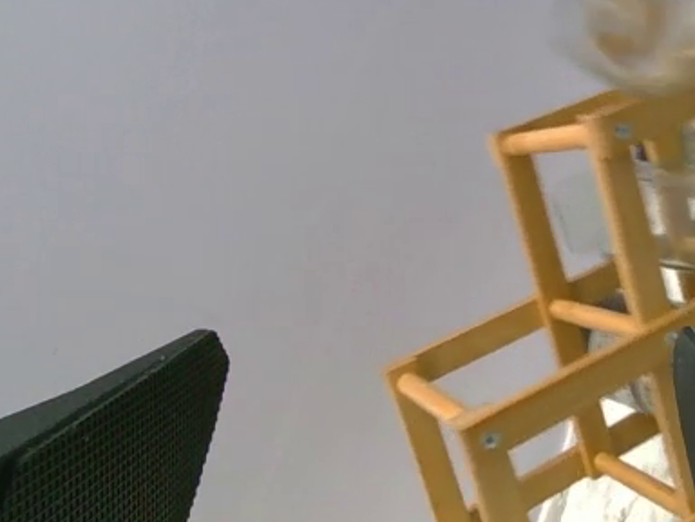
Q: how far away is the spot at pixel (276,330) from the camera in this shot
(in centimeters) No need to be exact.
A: 62 cm.
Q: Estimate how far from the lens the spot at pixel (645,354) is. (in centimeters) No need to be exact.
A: 35 cm.
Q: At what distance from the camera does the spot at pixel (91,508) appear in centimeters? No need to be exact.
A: 10 cm.
